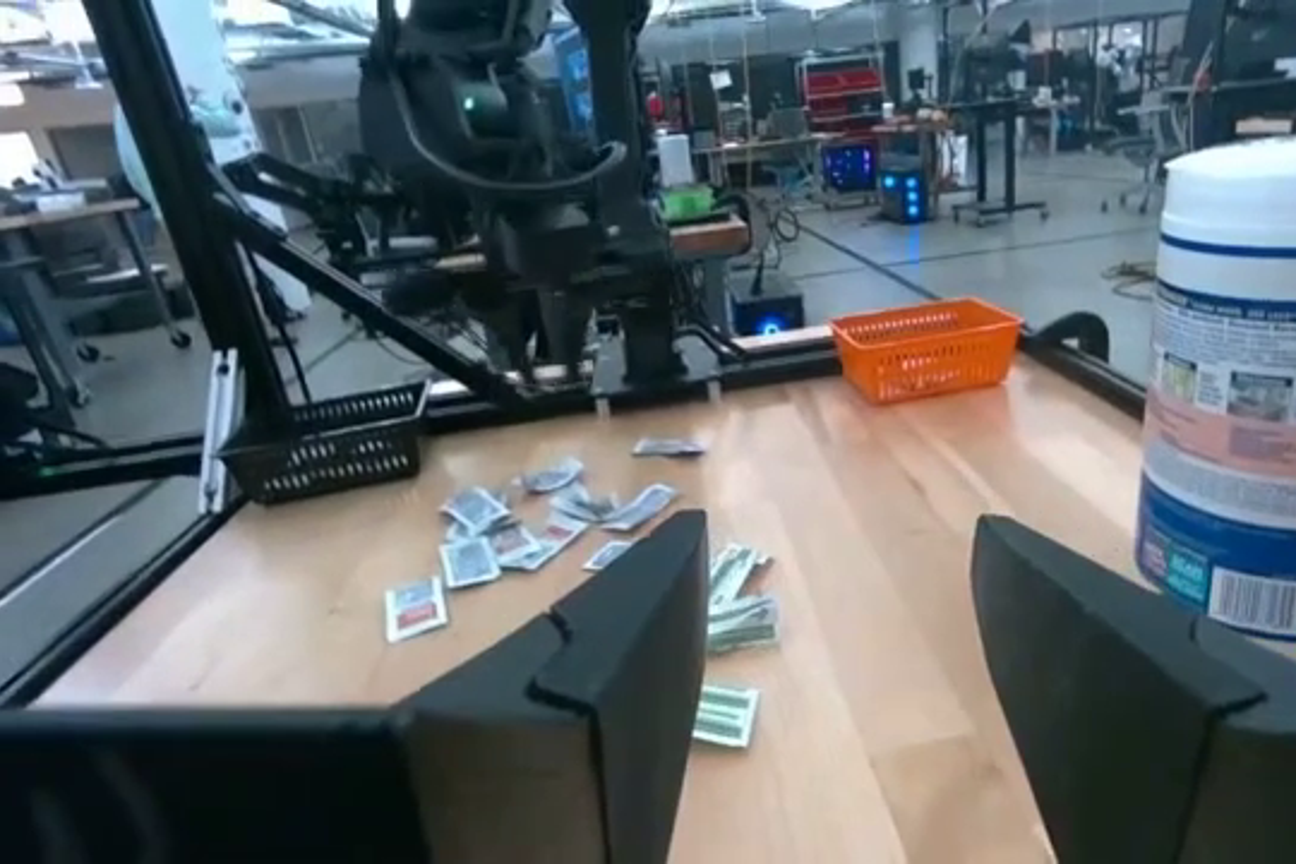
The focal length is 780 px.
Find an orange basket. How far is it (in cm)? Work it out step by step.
Pixel: (934, 349)
Opposite edges: (844, 363), (1019, 335)
Apparent size = √((1019 − 844)² + (363 − 335)²) = 177 px
True size ≈ 15.7 cm
Depth = focal length × true size ÷ apparent size = 780 × 15.7 ÷ 177 = 69.2 cm
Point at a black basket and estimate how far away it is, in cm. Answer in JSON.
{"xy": [351, 445], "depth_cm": 63.0}
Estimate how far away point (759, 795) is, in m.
0.303
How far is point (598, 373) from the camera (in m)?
0.780
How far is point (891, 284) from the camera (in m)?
3.502
